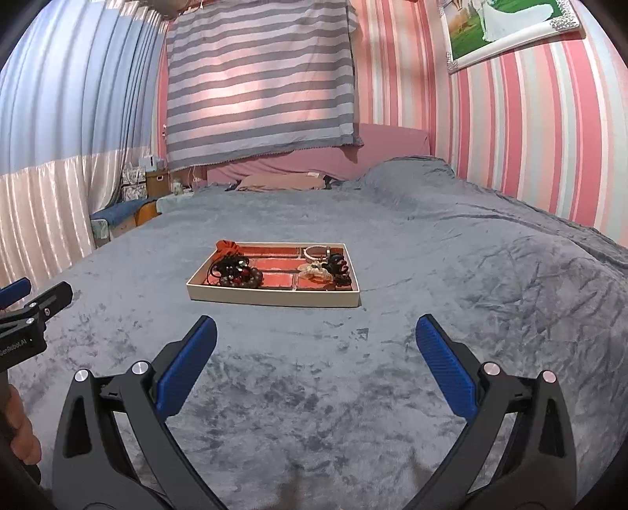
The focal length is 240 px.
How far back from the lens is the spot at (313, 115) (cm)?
Depth: 178 centimeters.

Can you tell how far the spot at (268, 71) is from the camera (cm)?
I'd estimate 161 centimeters.

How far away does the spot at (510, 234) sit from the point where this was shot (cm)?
Depth: 46 centimeters.

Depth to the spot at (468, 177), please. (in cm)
I'd estimate 139 centimeters.

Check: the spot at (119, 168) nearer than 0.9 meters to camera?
no

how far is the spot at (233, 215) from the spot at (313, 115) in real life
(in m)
My estimate is 1.26 meters.

